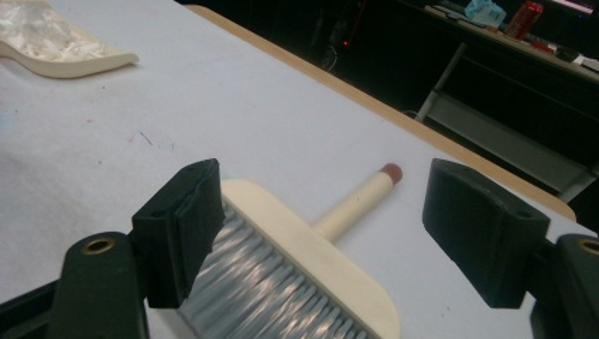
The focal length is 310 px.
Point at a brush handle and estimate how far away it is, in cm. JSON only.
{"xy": [356, 205], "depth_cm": 25.8}
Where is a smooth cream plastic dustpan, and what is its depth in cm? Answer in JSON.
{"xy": [78, 67], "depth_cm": 31.4}
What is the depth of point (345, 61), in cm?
200.8
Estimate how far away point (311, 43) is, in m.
1.71
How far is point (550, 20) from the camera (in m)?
1.35
